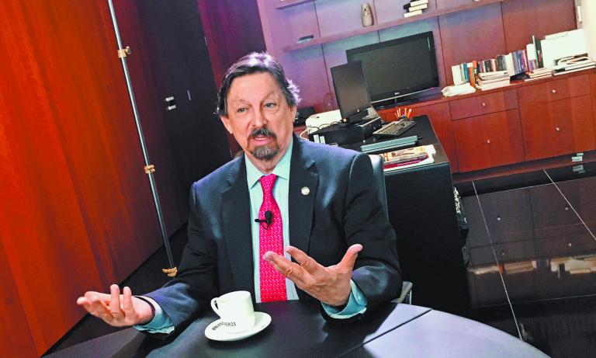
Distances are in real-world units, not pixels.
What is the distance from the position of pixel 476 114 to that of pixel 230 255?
394 cm

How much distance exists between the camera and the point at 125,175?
15.5 ft

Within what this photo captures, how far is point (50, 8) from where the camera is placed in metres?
4.05

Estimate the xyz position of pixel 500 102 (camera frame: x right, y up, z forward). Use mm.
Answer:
(1763, 667, 5180)

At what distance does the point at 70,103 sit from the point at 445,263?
272 centimetres

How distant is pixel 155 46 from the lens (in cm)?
557

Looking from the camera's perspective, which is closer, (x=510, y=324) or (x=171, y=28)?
(x=510, y=324)

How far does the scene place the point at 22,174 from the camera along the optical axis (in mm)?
3508

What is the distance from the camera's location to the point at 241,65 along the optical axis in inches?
74.0

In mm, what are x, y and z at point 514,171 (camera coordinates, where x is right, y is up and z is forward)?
(1957, 70, 5379)

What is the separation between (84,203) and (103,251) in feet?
1.29

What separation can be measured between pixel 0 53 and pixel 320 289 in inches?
117

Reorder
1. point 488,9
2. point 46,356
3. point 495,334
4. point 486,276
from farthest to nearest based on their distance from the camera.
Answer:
point 488,9 → point 486,276 → point 46,356 → point 495,334

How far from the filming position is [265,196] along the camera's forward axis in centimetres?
185

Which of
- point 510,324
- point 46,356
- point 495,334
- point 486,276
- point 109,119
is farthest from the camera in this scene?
point 109,119

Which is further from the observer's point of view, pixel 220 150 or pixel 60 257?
pixel 220 150

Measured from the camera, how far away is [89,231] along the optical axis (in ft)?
13.6

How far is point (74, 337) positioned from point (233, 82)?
252cm

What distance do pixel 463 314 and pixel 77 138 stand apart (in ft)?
9.18

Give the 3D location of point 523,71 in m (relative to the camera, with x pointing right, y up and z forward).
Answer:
(2.03, 0.96, 5.37)

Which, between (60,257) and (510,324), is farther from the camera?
(60,257)

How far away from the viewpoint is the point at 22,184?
11.5ft

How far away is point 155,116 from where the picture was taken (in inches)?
212
